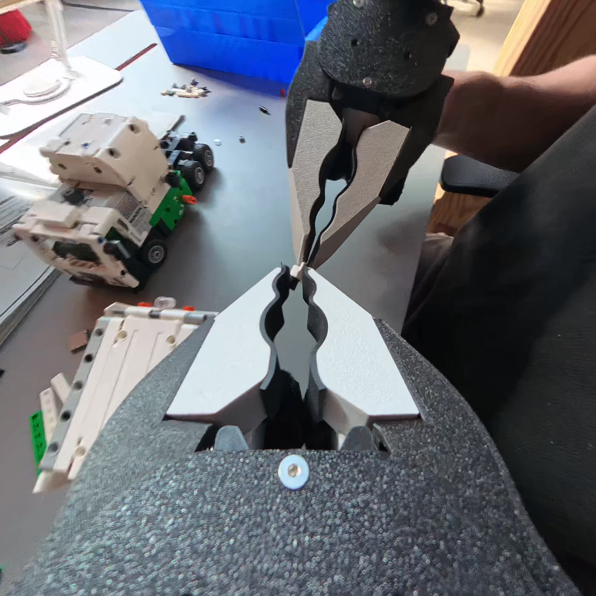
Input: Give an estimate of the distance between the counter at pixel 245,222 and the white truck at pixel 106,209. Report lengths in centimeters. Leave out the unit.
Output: 12.5
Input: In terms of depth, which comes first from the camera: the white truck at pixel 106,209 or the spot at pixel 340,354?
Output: spot at pixel 340,354
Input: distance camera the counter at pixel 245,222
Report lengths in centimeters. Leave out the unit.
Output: 27.9
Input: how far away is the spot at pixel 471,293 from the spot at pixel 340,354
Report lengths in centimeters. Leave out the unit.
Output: 22.9
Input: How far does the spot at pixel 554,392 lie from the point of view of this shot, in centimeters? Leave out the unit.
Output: 15.5
